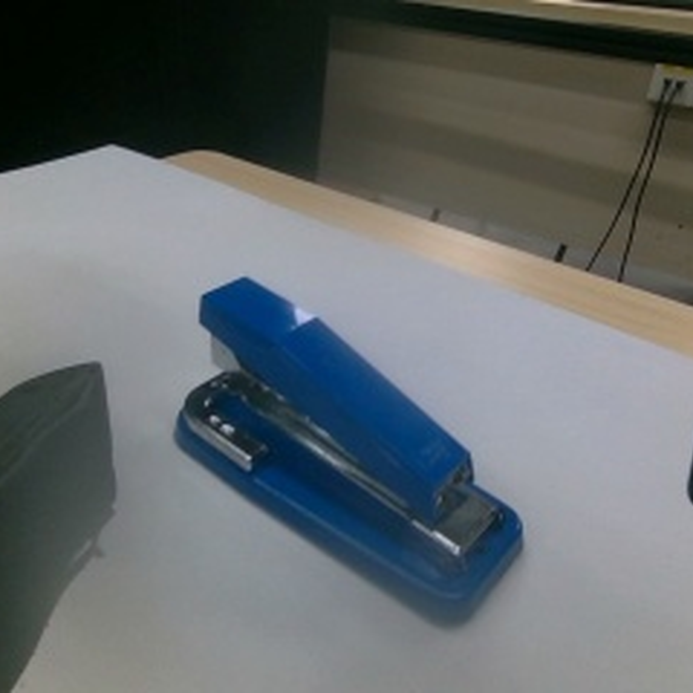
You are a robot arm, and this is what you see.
Tell me the actual length of the blue stapler seen at (298, 425). Answer in m. Answer in a sentence. -> I make the blue stapler seen at (298, 425) about 0.128 m.
How wide does the hand have to open to take the blue stapler seen at (298, 425), in m? Tell me briefly. -> 0.058 m, roughly.
